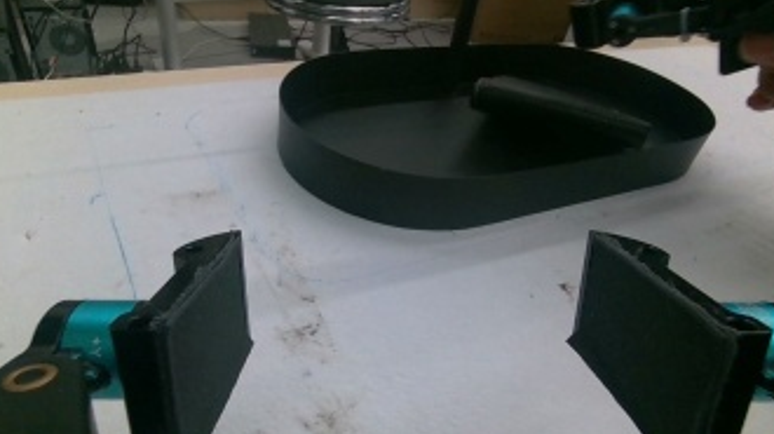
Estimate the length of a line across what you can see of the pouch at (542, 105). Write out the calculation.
Real size ≈ 10.7 cm
Endpoints: (477, 89), (648, 131)
Apparent size = √((648 − 477)² + (131 − 89)²) = 176 px
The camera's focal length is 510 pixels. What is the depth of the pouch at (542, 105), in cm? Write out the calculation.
Distance = focal length × real size ÷ apparent size = 510 × 10.7 ÷ 176 = 31.0 cm
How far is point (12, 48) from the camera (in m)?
1.132
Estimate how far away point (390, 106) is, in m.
0.349
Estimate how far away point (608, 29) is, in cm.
26.7
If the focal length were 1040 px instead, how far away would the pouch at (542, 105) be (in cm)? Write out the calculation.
Distance = focal length × real size ÷ apparent size = 1040 × 10.7 ÷ 176 = 63.2 cm
